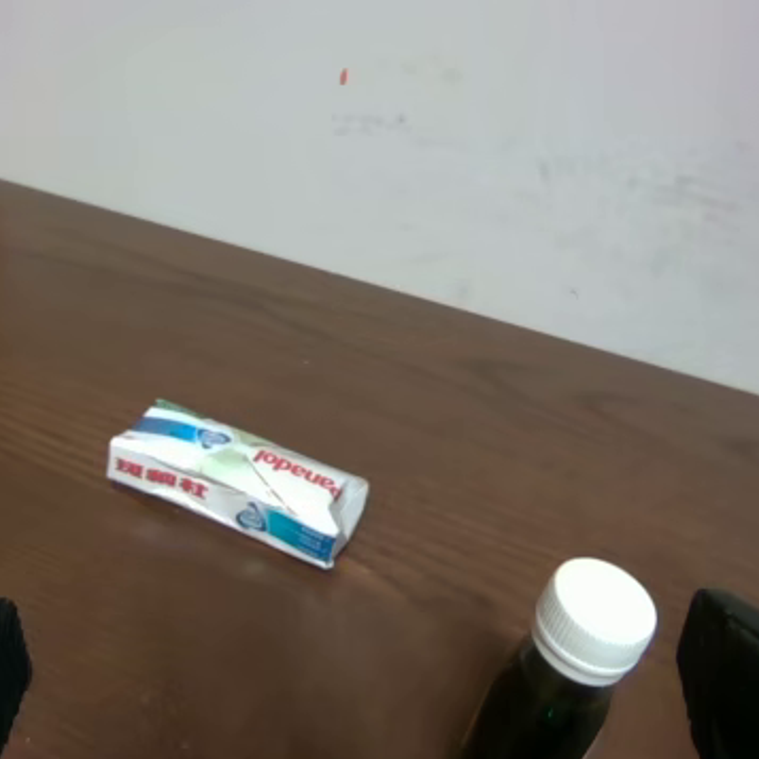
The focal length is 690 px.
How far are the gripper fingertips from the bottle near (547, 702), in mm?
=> It's 125 mm.
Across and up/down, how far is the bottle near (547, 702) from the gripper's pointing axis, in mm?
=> Move 59 mm right and 91 mm down.
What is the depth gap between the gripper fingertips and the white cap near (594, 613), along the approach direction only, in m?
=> 0.067 m or so.
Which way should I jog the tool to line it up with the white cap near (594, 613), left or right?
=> Right.
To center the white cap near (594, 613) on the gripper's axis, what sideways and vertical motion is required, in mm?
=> Go 69 mm right and 63 mm down.
